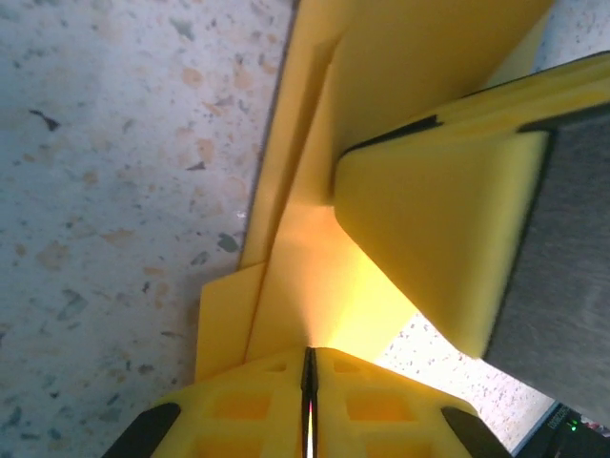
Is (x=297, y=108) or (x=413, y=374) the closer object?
(x=297, y=108)

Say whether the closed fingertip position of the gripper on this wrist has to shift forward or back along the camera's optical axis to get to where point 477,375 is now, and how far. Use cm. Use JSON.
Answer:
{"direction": "forward", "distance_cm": 9.6}

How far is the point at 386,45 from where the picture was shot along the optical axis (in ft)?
0.251

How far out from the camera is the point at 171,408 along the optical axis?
0.062m

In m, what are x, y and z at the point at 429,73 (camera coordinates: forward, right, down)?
(0.088, 0.030, -0.037)

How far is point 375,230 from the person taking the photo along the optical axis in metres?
0.069

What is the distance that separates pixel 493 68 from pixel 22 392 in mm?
129

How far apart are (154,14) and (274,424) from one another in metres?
0.063

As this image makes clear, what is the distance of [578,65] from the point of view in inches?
3.01

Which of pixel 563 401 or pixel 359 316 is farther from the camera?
pixel 359 316

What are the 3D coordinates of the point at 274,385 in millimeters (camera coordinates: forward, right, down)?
(70, -6, 30)

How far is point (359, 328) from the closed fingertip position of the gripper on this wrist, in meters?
0.020

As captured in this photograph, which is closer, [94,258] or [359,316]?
[94,258]

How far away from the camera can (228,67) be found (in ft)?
0.197

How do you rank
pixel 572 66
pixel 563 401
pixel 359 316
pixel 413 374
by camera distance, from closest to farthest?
1. pixel 563 401
2. pixel 572 66
3. pixel 359 316
4. pixel 413 374

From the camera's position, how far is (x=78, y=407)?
0.208ft

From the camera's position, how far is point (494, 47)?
0.101 metres

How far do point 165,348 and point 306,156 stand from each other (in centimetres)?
4.6

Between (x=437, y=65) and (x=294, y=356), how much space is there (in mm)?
76

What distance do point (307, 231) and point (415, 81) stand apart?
0.043 metres

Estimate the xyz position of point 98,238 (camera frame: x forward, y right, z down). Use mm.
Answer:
(57, -32, 1)

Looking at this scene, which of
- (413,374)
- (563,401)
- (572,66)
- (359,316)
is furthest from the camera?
(413,374)

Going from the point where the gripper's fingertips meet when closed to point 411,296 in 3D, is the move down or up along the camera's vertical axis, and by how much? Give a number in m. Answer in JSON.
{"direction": "up", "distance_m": 0.023}

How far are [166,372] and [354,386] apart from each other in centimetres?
3.6

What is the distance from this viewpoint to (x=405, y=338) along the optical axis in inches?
5.02

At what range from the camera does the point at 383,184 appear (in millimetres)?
65

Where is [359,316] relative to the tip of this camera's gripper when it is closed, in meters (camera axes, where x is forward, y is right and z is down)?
(0.010, 0.014, -0.010)
